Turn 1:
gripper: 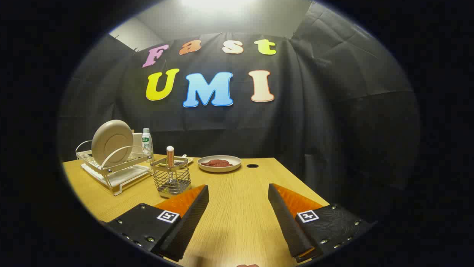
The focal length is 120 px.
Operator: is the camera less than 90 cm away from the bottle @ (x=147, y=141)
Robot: yes
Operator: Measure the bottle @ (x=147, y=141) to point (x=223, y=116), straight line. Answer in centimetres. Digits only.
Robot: 50.0
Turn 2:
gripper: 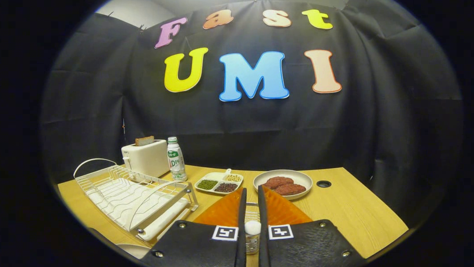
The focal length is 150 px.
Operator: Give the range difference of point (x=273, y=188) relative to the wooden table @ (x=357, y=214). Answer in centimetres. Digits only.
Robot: 22.3
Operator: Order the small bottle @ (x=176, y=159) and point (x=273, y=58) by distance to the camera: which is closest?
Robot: small bottle @ (x=176, y=159)
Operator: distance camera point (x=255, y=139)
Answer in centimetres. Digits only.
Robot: 70.1
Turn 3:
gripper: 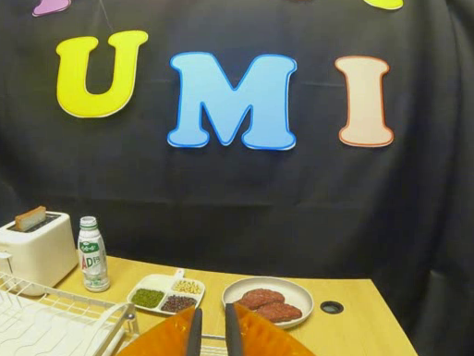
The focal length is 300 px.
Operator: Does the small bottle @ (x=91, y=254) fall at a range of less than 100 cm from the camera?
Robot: yes
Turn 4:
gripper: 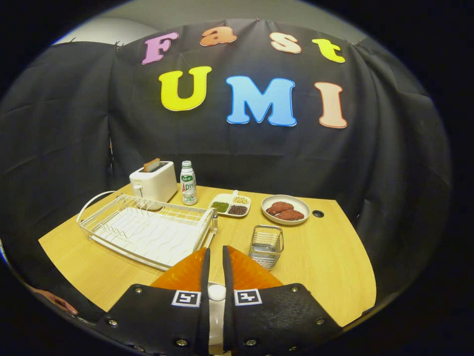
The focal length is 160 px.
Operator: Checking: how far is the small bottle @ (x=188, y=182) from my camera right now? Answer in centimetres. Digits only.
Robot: 59.4
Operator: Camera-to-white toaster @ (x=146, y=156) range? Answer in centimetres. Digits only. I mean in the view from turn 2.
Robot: 46.6
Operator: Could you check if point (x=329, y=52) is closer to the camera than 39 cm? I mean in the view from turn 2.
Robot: no
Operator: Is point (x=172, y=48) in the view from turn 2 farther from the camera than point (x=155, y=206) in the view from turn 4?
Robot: yes
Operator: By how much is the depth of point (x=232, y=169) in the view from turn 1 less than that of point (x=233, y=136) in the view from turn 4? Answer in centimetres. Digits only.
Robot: 31.0
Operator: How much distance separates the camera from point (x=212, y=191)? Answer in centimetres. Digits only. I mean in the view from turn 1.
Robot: 28.5
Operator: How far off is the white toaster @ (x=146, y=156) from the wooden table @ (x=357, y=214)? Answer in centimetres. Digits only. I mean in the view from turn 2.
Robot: 68.7
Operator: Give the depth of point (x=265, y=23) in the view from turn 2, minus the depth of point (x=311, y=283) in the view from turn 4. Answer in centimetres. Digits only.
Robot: 36.0
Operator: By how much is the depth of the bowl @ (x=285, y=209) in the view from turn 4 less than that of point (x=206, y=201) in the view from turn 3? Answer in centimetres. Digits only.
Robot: 22.1
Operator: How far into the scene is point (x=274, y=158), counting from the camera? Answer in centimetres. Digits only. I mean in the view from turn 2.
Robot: 68.9
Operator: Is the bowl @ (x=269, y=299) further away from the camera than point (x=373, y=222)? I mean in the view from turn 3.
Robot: no
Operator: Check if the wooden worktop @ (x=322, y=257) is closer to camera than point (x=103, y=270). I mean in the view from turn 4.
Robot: no
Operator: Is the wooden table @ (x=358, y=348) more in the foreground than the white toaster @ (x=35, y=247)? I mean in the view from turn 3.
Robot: yes
